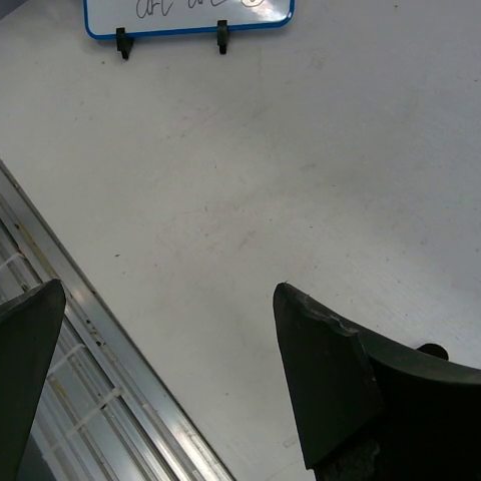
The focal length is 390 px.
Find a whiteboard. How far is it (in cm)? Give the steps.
Pixel: (140, 17)
Endpoints: (85, 19), (290, 19)
Size in the image = 290 - 85 = 205 px
Real size ≈ 29.3 cm
Distance = focal length * real size / size in the image = 390 * 29.3 / 205 = 55.7 cm
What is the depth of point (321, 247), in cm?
40.8
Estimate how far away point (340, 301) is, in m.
0.38
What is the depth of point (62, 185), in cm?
51.3
